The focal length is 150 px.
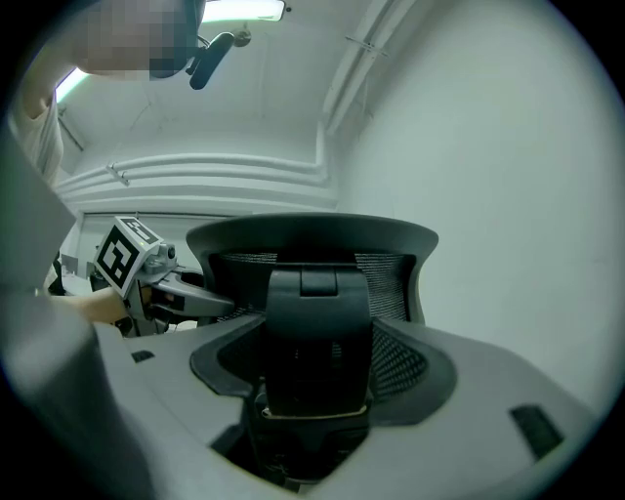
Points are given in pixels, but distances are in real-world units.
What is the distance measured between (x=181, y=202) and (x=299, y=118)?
1.876 m

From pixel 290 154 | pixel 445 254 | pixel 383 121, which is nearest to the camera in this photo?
pixel 445 254

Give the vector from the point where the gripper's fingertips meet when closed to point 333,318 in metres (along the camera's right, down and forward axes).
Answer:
(0.018, -0.010, -0.025)

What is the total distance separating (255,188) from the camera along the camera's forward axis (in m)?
1.413

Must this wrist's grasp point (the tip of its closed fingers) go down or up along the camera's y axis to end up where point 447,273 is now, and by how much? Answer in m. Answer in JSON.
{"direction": "down", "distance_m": 0.082}

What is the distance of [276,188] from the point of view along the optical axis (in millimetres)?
1477

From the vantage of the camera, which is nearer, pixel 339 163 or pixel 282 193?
pixel 282 193

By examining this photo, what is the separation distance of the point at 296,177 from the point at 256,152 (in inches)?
32.83

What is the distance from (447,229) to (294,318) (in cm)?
84.1

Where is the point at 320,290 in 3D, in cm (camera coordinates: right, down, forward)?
(0.4, 2.8, 9.0)

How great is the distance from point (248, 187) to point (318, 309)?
1609mm

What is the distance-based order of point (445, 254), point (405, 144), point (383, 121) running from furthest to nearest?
1. point (383, 121)
2. point (405, 144)
3. point (445, 254)

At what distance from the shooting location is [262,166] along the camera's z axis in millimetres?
1090

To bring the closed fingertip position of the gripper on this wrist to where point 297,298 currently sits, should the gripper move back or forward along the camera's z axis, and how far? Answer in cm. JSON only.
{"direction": "back", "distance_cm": 2.1}

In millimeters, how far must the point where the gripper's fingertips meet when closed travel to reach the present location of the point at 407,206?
999

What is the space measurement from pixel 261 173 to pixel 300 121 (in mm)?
1273

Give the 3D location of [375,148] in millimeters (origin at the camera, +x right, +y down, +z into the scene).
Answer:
(542, -875, 1134)

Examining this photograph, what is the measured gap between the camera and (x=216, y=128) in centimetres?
144.1

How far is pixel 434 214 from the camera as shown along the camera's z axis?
25.96 inches

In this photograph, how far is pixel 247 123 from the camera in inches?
62.08

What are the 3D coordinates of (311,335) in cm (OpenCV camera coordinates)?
(-0.2, 5.3, 8.0)

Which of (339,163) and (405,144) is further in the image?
(339,163)

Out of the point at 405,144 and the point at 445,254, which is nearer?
the point at 445,254

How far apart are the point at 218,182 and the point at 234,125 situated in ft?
3.305

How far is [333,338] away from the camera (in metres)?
0.080

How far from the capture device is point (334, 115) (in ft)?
4.298

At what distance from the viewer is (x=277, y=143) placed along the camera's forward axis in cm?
169.5
